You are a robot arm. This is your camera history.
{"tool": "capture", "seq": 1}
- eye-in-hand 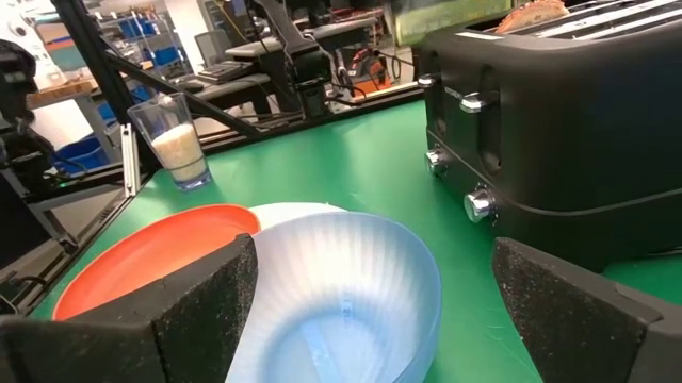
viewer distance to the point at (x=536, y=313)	3.3 in.
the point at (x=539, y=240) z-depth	9.8 in.
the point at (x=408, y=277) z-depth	9.3 in.
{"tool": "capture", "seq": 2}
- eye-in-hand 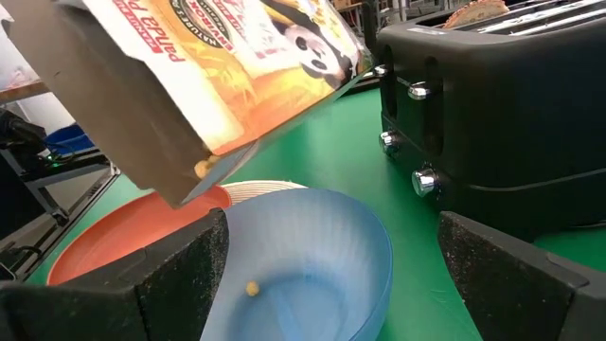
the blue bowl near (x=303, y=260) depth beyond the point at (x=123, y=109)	5.0 in.
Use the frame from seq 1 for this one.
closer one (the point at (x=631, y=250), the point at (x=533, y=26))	The point at (x=631, y=250).
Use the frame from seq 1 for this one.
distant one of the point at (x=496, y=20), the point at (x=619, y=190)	The point at (x=496, y=20).
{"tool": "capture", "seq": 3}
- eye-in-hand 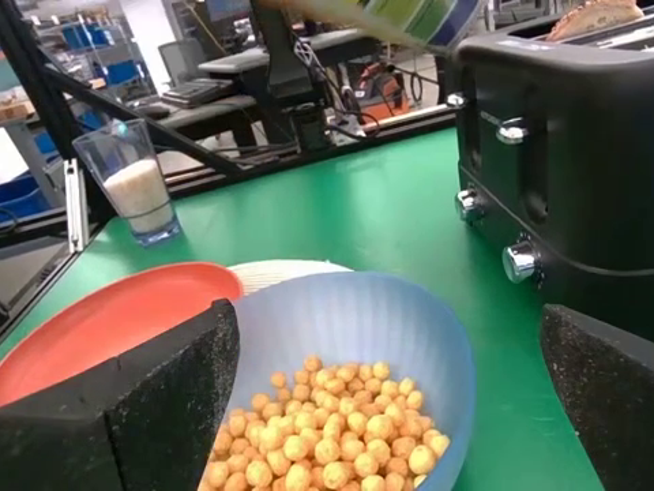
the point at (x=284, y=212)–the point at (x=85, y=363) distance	11.5 in.
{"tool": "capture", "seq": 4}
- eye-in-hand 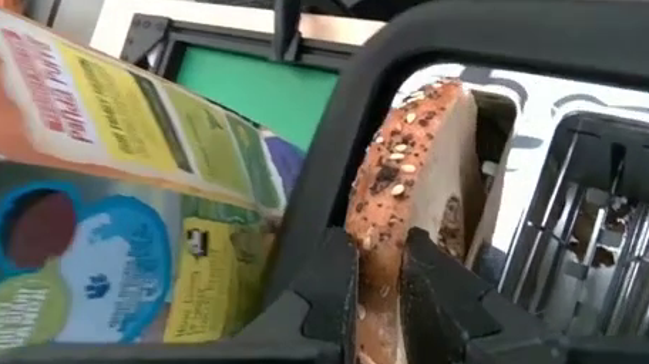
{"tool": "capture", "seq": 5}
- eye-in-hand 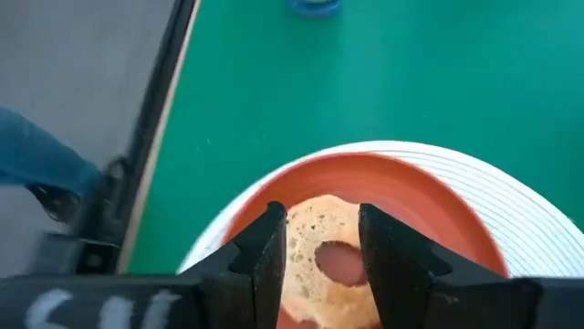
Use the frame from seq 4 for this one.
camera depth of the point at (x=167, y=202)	5.3 in.
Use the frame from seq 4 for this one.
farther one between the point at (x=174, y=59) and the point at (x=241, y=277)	The point at (x=174, y=59).
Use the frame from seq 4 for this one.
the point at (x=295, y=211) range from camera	6.3 in.
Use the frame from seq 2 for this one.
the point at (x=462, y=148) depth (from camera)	9.4 in.
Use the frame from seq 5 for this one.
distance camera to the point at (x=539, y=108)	10.7 in.
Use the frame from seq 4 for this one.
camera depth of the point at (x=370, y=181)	4.1 in.
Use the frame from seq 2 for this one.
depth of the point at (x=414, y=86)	10.5 in.
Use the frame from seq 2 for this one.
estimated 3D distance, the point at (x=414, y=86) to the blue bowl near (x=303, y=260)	7.2 in.
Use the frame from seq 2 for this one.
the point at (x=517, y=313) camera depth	2.9 in.
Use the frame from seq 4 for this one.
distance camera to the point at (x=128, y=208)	4.9 in.
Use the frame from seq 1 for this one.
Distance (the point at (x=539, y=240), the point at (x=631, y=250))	2.6 in.
